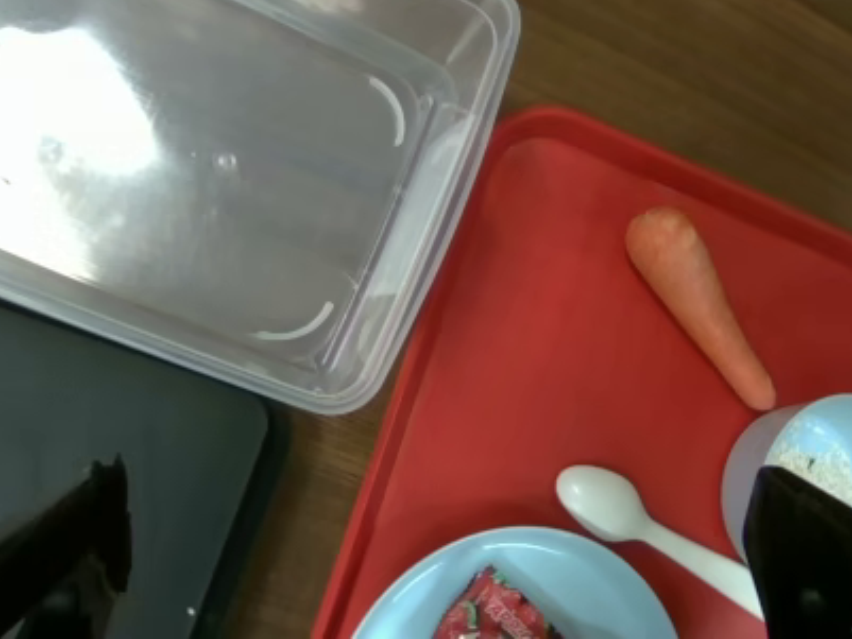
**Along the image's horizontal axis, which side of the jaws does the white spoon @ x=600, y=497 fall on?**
right

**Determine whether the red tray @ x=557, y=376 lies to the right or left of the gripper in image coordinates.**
right

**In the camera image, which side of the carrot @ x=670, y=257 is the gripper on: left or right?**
left

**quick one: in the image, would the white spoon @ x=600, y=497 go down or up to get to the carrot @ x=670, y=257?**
up

